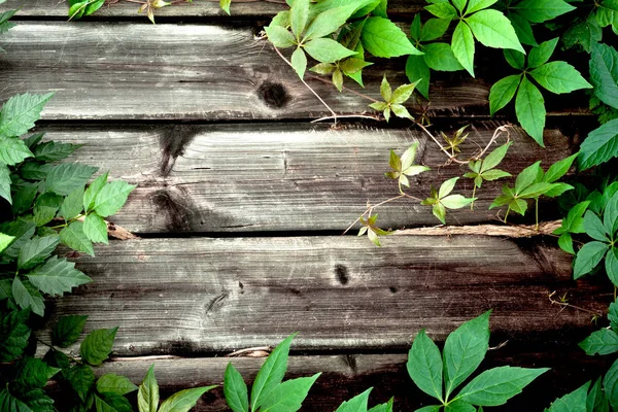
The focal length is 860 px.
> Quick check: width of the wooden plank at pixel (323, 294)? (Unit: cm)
13.5 centimetres
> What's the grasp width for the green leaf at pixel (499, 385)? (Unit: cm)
4.3 centimetres
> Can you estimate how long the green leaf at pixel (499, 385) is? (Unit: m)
0.110 metres
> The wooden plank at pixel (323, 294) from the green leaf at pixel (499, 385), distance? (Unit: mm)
240 millimetres
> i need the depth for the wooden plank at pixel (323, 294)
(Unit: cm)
109.0 centimetres
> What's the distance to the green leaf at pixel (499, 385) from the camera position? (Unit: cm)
100.5 centimetres
